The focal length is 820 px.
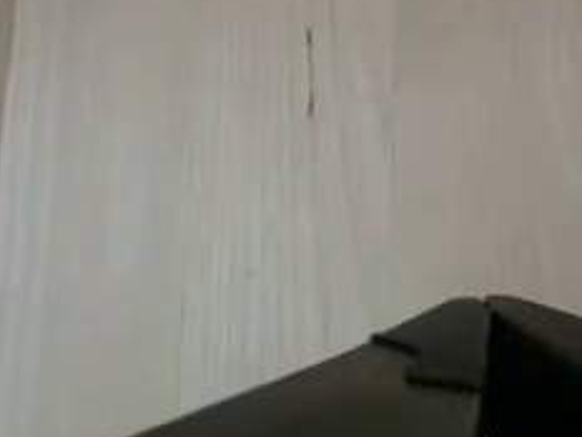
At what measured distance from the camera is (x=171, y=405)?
18.6 centimetres

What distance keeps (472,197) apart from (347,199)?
0.029 metres

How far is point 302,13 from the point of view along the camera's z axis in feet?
0.652

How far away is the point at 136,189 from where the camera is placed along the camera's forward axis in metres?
0.199

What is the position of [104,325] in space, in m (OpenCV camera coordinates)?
(-0.042, 0.024, 0.194)

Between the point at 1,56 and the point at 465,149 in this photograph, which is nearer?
the point at 465,149

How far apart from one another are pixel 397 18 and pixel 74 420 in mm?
118

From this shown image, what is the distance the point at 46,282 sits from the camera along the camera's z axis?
199 millimetres

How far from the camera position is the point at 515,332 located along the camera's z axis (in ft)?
0.285

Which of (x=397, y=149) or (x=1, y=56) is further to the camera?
(x=1, y=56)

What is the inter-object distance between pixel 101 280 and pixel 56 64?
0.183 feet

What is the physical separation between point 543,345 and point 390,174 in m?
0.109

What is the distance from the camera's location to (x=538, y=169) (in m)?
0.179

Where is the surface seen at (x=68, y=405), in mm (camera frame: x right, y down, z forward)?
(-49, 42, 191)

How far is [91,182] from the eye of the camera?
0.201 meters

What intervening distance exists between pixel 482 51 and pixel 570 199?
41 mm

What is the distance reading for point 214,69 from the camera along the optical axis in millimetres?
201

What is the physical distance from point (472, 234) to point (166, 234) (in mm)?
71

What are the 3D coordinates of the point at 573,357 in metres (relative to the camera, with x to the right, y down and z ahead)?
(0.027, 0.013, 0.074)

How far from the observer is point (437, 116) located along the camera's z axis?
186 mm
